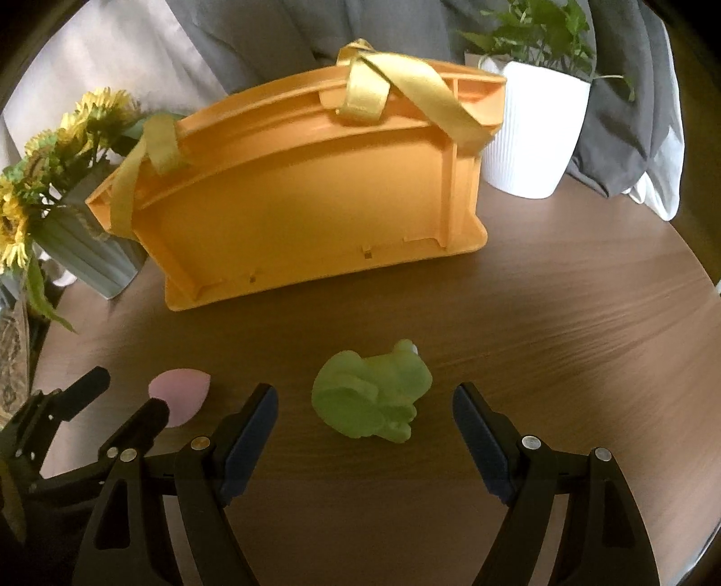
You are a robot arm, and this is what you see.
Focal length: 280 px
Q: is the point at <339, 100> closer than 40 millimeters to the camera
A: no
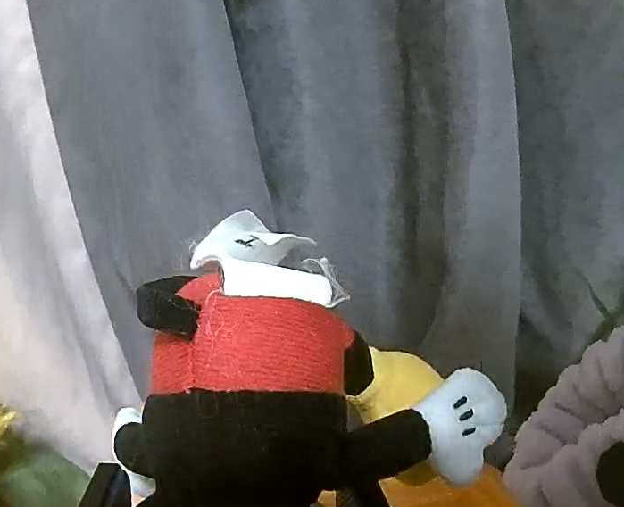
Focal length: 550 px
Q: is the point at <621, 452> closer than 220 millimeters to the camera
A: yes
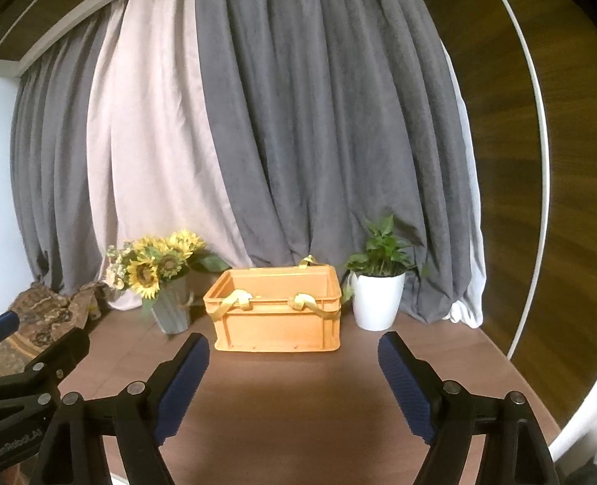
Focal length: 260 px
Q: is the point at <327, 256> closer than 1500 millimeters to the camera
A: yes
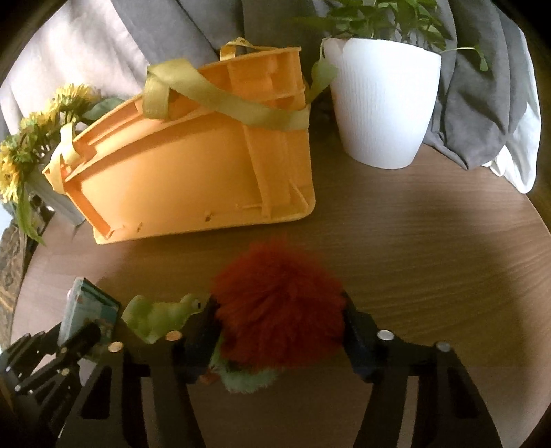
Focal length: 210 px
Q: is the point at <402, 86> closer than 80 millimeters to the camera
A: no
